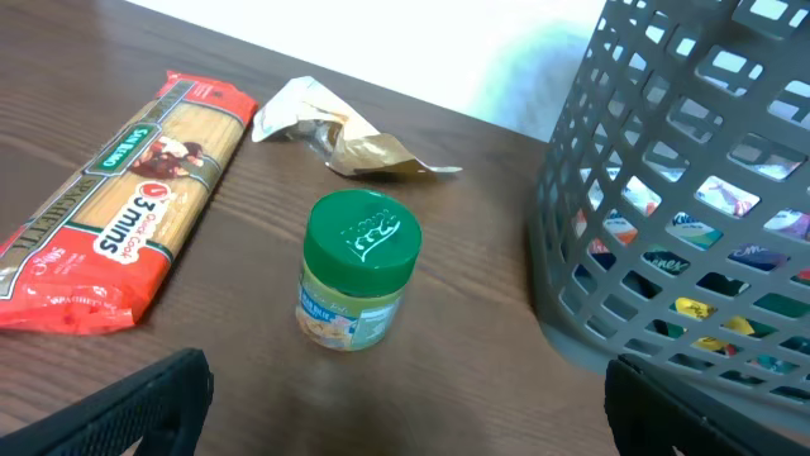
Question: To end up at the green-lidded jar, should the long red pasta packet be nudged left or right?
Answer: Right.

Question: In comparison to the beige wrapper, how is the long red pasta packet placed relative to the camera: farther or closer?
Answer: Closer.

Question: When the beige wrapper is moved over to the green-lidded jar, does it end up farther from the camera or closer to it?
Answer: Closer.

